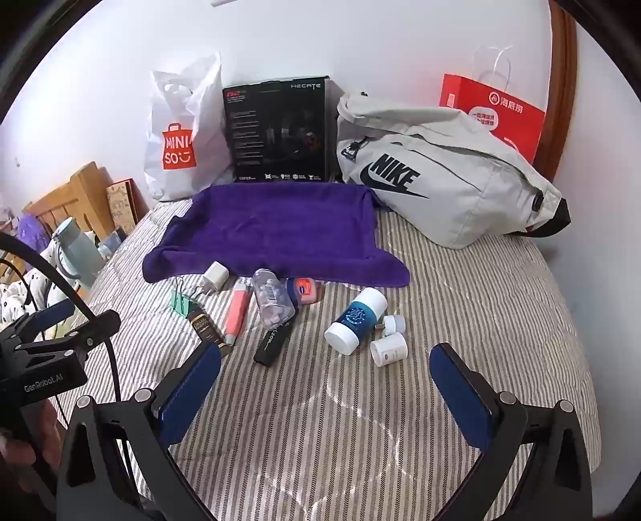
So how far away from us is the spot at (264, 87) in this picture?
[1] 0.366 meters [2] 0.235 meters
1
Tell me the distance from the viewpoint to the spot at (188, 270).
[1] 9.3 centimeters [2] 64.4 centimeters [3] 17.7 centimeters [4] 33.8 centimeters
4
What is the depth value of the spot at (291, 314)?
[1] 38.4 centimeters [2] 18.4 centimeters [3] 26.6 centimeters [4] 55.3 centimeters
3
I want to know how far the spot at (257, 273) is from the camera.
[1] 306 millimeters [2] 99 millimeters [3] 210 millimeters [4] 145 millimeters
1
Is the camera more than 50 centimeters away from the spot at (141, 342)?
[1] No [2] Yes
1
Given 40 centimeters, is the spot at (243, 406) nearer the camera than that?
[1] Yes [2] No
1
